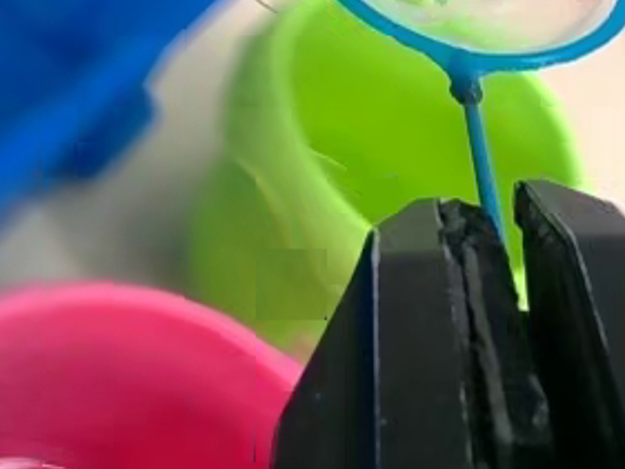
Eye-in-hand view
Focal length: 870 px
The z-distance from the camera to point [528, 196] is 8.0 centimetres.
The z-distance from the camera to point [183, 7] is 25.1 centimetres.
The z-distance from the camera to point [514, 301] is 7.2 centimetres.
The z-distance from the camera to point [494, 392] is 6.4 centimetres.
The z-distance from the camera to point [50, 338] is 18.6 centimetres.
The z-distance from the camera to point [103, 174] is 27.7 centimetres.
